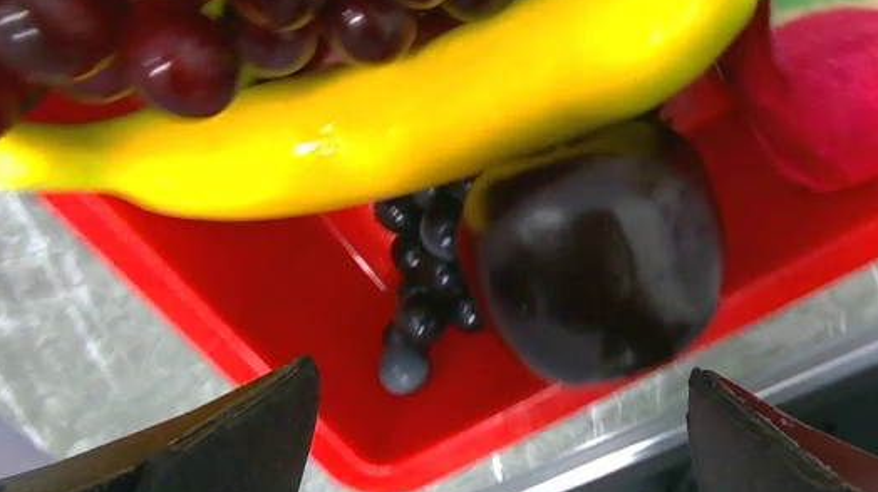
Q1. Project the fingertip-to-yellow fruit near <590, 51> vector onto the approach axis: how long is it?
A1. ~44 millimeters.

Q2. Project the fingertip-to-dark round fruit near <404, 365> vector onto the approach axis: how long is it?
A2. ~42 millimeters.

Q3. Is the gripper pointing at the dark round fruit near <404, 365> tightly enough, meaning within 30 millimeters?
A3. No.

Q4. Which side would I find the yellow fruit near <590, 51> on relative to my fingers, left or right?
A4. Right.

